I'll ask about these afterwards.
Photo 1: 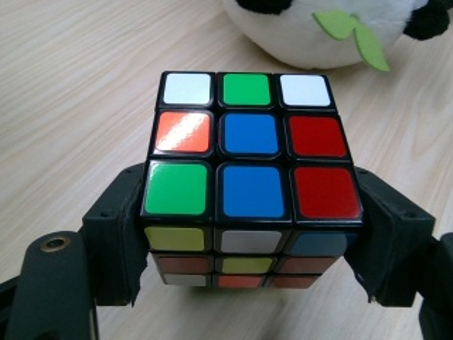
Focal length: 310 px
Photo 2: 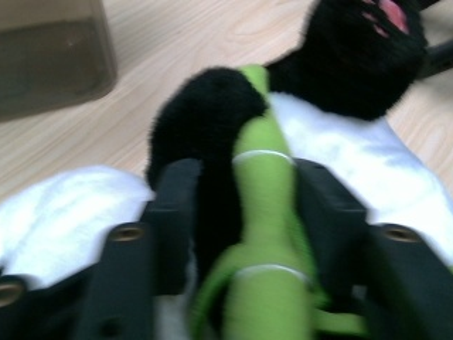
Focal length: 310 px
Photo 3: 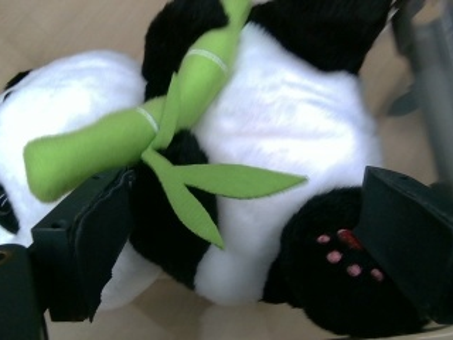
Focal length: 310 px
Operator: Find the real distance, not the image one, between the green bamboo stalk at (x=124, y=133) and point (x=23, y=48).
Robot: ~9.0 inches
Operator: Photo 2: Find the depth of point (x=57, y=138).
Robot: ~9.1 inches
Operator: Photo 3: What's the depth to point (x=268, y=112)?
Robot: ~4.9 inches
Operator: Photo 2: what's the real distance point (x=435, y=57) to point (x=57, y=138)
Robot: ~11.9 inches
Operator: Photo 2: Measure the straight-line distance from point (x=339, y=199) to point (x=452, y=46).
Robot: ~9.6 inches
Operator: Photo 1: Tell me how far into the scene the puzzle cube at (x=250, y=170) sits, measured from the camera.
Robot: ~3.0 inches
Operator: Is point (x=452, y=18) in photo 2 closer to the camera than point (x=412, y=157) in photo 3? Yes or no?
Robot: no
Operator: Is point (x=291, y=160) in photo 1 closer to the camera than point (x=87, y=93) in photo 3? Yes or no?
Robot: yes
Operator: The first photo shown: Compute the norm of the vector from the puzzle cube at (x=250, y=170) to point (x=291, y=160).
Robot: ~0.4 inches
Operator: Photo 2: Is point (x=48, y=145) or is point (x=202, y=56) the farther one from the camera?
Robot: point (x=202, y=56)
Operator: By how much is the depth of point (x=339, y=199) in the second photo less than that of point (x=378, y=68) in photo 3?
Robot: 6.8 inches
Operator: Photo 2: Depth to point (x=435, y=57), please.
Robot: ~9.7 inches
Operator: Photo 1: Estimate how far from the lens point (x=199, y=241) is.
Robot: ~3.0 inches
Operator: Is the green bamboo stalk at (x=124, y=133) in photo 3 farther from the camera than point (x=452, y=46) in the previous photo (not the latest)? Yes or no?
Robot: no
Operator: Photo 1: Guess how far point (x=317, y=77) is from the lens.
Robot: ~3.7 inches
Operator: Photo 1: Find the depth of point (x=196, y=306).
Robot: ~5.0 inches
